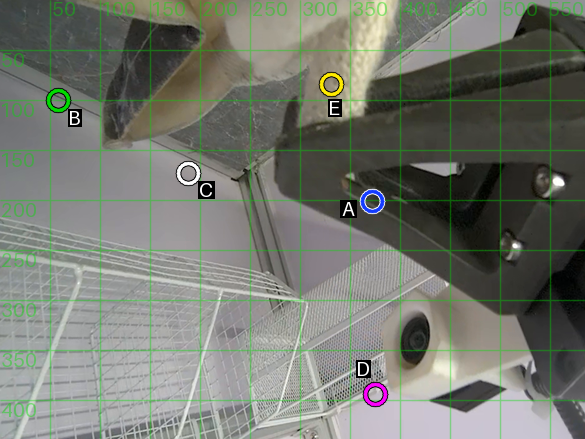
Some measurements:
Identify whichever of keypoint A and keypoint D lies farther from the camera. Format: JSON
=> {"value": "keypoint D"}
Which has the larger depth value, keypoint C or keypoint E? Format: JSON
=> {"value": "keypoint C"}
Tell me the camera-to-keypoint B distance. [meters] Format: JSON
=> {"value_m": 0.565}
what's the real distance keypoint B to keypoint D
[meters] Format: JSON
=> {"value_m": 0.538}
